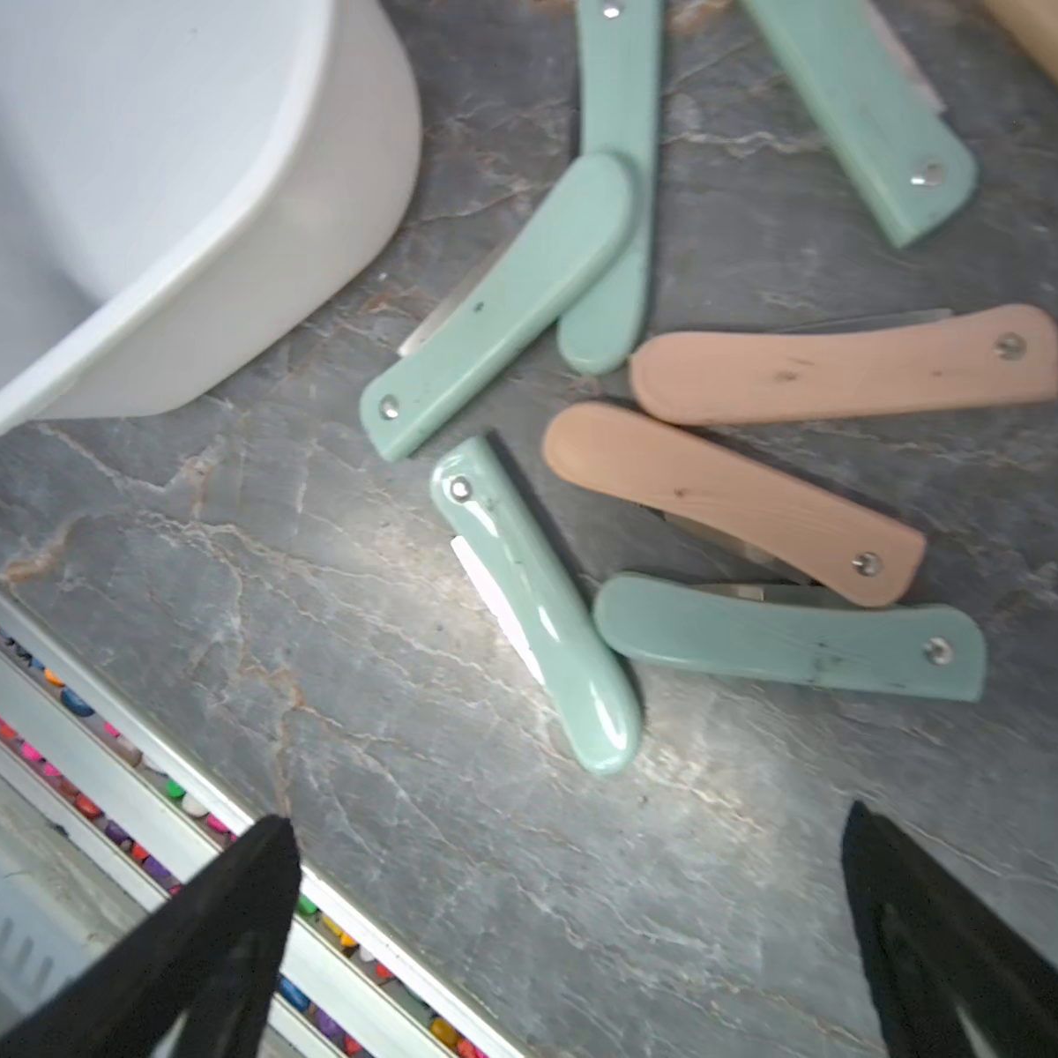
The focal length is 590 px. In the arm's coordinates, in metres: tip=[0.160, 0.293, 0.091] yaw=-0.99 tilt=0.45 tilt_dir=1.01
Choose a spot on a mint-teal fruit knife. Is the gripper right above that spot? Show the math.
Mint-teal fruit knife: at (910, 167)
Spot straight below the gripper: (616, 699)
Offset right in the image: about 0.068 m
Offset up in the image: about 0.125 m
Image right, in the arm's axes = (cos(yaw), sin(yaw)) = (cos(-0.99), sin(-0.99)) = (0.549, -0.836)
Image up, in the arm's axes = (-sin(yaw), cos(yaw)) = (0.836, 0.549)
Move = offset right * image right + offset up * image up = 0.068 * (0.549, -0.836) + 0.125 * (0.836, 0.549) = (0.142, 0.012) m
New position = tip + move = (0.160, 0.293) + (0.142, 0.012) = (0.302, 0.305) m
Distance to move = sqrt(0.142^2 + 0.012^2) = 0.143 m
Lined up (within 0.02 m)? 0.143 >= 0.02, so no
